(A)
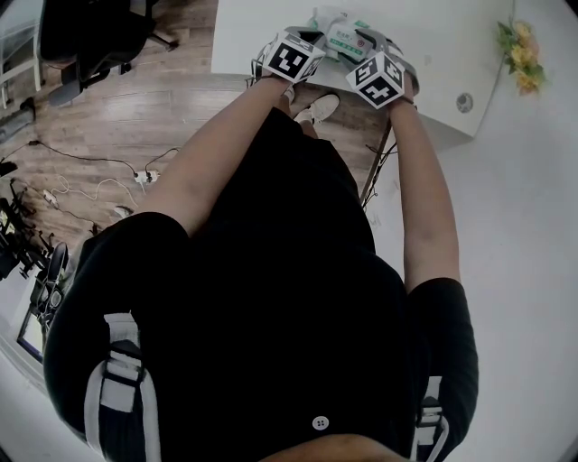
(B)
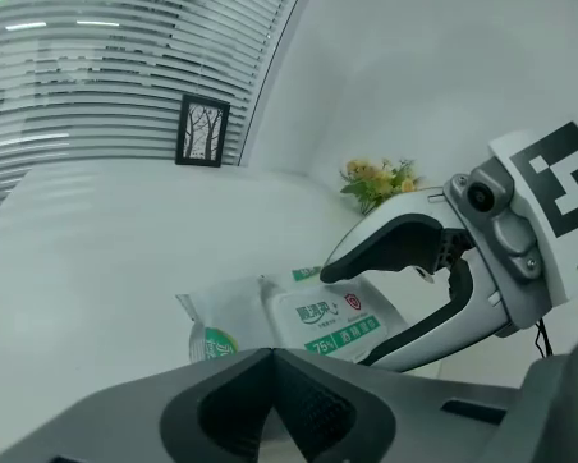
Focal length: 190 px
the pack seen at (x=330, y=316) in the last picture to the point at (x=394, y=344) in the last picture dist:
5.5 centimetres.
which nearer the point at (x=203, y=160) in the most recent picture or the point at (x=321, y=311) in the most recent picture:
The point at (x=321, y=311) in the most recent picture.
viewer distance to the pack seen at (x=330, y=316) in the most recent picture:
13.9 centimetres.
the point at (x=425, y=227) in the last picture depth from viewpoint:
11.7 centimetres.
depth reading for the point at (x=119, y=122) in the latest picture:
31.7 centimetres.
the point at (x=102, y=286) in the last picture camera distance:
12.1 centimetres.
